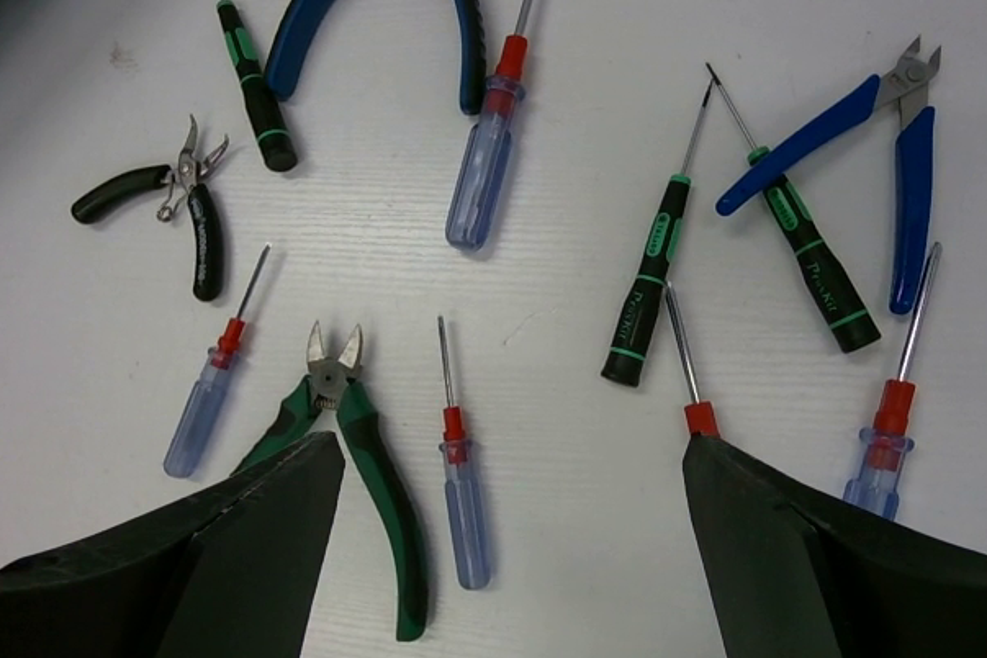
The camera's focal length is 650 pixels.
Exchanging the slim black-and-green screwdriver at (843, 310) with the thicker black-and-green handle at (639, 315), does the slim black-and-green screwdriver at (843, 310) travel toward the image's right or left side?

left

If someone pokes the left side of the thicker black-and-green handle from the camera's perspective, does it slide farther or closer with respect to the slim black-and-green screwdriver at (843, 310)?

closer

